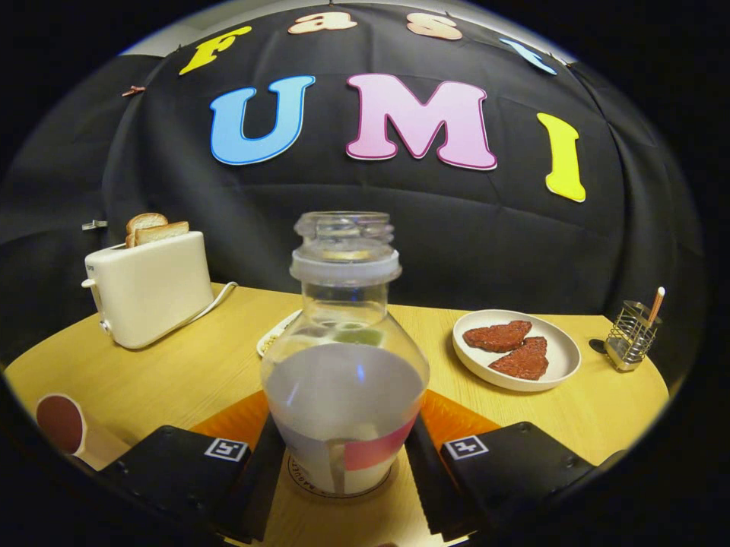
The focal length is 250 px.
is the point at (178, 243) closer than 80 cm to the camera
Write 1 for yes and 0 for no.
1
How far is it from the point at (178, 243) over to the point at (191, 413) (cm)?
29.9 cm
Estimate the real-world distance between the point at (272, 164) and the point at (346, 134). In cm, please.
19.3 cm
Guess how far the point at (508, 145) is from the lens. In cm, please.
45.0 cm
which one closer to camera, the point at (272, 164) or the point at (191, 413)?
the point at (191, 413)
